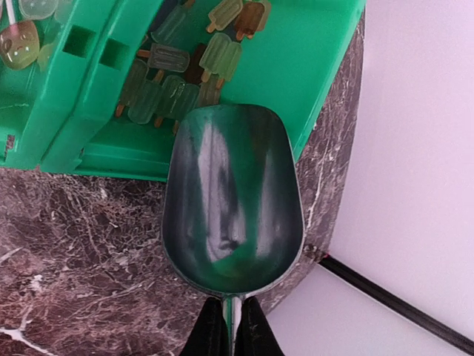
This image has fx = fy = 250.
Input: teleop here, will the scoop at (232, 228) fit between the pads at 10 centimeters open? Reply YES or NO.
Output: YES.
